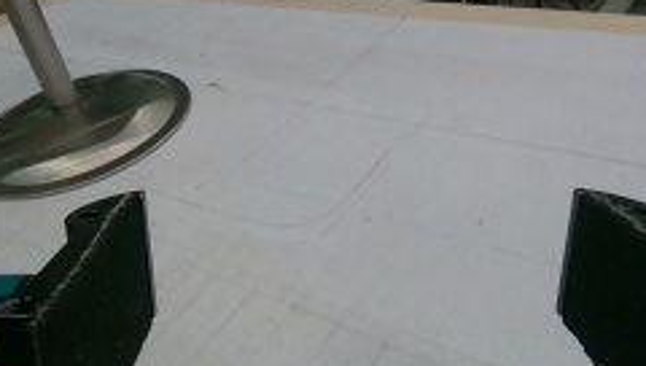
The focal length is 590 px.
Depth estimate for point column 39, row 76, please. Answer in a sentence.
In camera coordinates, point column 39, row 76 has a depth of 34.2 cm.

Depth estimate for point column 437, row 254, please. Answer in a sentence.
In camera coordinates, point column 437, row 254 has a depth of 23.3 cm.

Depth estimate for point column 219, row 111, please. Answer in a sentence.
In camera coordinates, point column 219, row 111 has a depth of 35.5 cm.

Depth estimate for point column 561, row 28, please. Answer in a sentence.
In camera coordinates, point column 561, row 28 has a depth of 37.5 cm.

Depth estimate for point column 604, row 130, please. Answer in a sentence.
In camera coordinates, point column 604, row 130 has a depth of 28.2 cm.

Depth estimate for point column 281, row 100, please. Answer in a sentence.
In camera coordinates, point column 281, row 100 has a depth of 35.5 cm.

